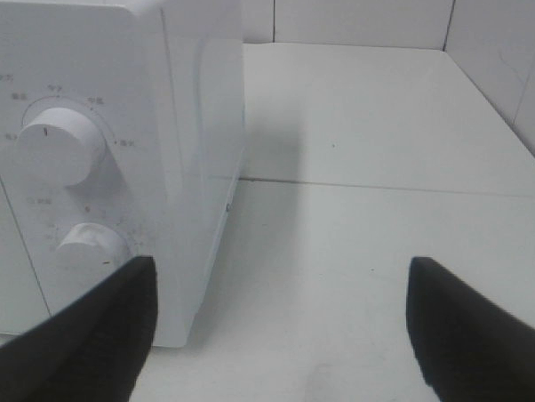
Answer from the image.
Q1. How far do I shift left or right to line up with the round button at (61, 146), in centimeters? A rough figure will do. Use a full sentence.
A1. Taken left-right from the claw, the round button at (61, 146) is located 11 centimeters to the left.

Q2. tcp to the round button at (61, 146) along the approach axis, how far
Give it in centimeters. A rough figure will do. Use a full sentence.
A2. The fingertips would draw level with the round button at (61, 146) after a forward move of 11 centimeters.

